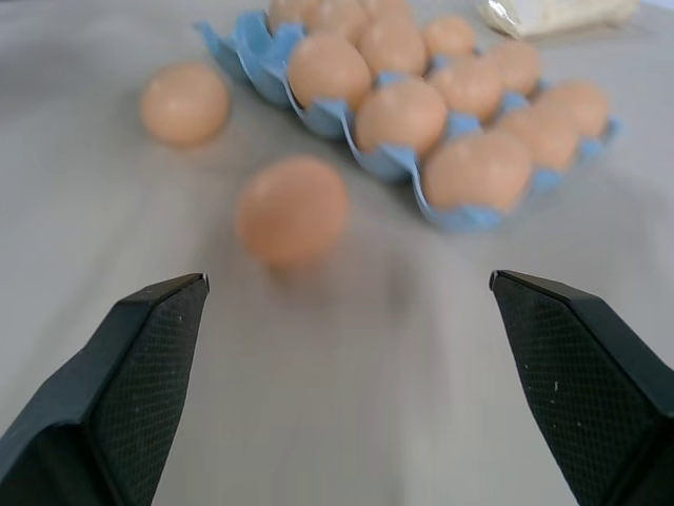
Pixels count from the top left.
I need the actual distance from the spot at column 420, row 324 to the spot at column 419, row 316, not the on-screen one.

0.003 metres

Say which is nearer to the lens: the spot at column 288, row 245 or the spot at column 436, row 140.

the spot at column 288, row 245

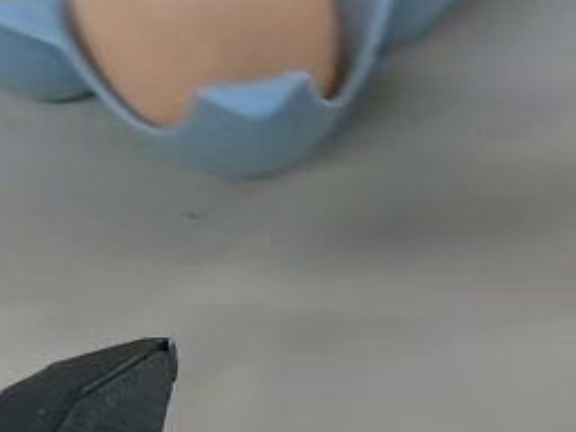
I need the actual distance from the spot at column 565, row 367 to the spot at column 354, row 55, not the on-screen one.

0.067 metres

Say which is nearer to the lens: the spot at column 156, row 199 or the spot at column 565, row 367.

the spot at column 565, row 367

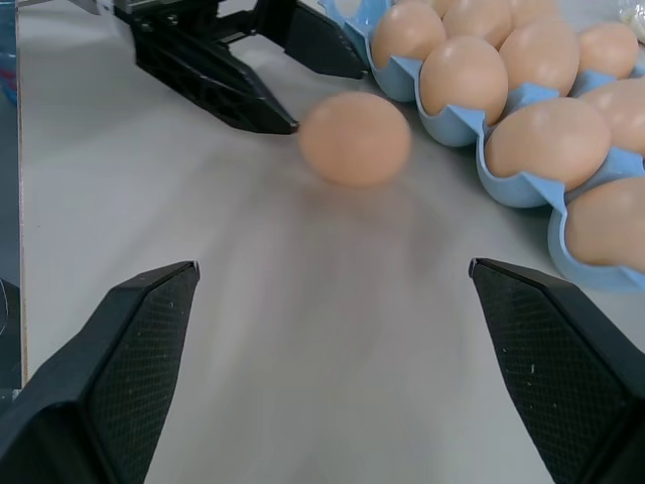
I need the actual distance from the spot at column 583, row 184 to the spot at column 25, row 167, not the on-screen one.

0.244 metres

Say which is nearer to the lens: the spot at column 542, row 397 or the spot at column 310, row 249.

the spot at column 542, row 397

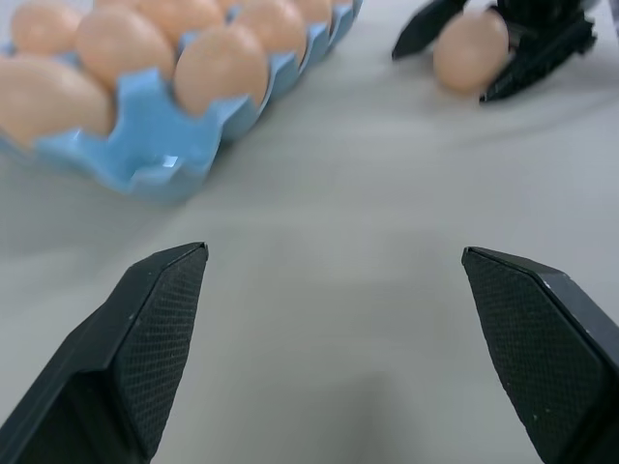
I need the actual distance from the spot at column 155, row 353 to the spot at column 221, row 77, not the on-screen one.

0.138 metres

Say which is nearer to the lens: the spot at column 20, row 92 or the spot at column 155, row 353.

the spot at column 155, row 353

